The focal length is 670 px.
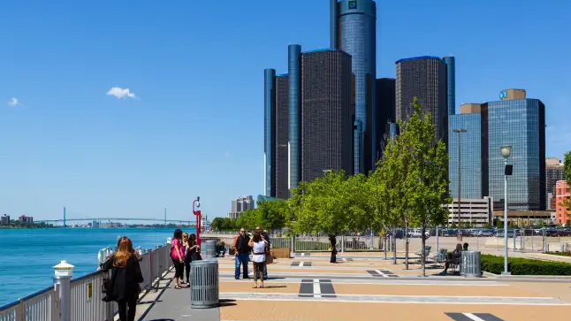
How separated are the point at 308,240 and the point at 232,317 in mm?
55121

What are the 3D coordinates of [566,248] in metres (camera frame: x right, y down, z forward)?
(19.54, 6.15, 45.95)

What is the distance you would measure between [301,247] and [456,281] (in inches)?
1358

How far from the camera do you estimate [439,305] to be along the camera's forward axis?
52.1 feet

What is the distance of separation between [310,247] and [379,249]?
7125mm

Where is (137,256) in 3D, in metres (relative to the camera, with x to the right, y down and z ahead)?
(-3.19, 2.08, 14.40)

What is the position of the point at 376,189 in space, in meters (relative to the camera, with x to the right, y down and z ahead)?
(5.20, 1.68, 38.09)

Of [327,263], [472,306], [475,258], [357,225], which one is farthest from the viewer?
[357,225]

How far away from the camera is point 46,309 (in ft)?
28.1

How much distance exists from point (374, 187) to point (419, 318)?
30861mm

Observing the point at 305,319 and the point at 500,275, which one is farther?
the point at 500,275

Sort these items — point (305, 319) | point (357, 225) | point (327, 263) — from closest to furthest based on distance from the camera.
1. point (305, 319)
2. point (327, 263)
3. point (357, 225)

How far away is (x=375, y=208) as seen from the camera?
43.5 metres

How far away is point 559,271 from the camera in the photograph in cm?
2403

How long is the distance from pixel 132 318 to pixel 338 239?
43657mm

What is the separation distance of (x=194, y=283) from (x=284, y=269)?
13.6 meters

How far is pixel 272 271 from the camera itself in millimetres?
26579

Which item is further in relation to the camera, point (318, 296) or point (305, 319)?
point (318, 296)

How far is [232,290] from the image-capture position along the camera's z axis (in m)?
19.0

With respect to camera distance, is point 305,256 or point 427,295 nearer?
point 427,295

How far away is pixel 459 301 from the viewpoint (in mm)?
16626

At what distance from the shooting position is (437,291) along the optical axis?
63.3 ft

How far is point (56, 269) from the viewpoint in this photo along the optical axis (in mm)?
9088
